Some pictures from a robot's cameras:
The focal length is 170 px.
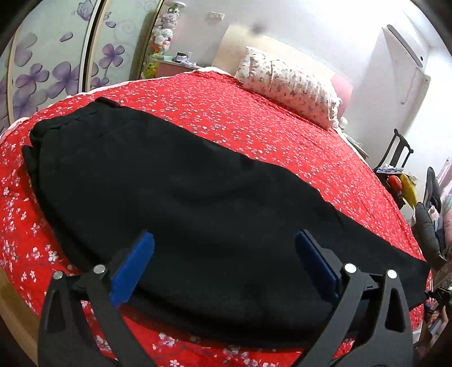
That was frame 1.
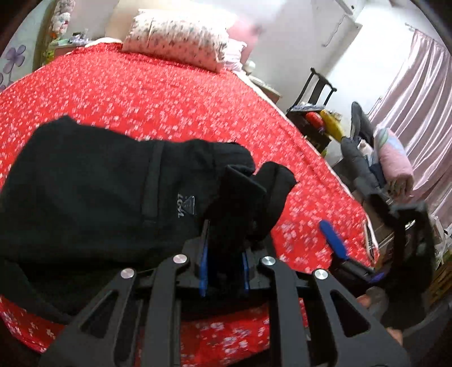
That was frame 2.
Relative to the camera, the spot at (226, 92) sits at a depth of 73.0 cm.
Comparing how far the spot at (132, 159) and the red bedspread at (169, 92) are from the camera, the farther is the red bedspread at (169, 92).
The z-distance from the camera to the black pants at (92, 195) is 12.3 cm.
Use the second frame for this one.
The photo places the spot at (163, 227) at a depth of 14.1 cm.
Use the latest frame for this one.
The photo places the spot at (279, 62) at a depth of 165.2 cm.
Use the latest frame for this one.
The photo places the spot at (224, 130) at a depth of 42.7 cm.
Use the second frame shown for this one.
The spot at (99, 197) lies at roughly 12.6 cm from the camera.
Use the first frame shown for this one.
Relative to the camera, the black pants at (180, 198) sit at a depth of 15.4 cm.
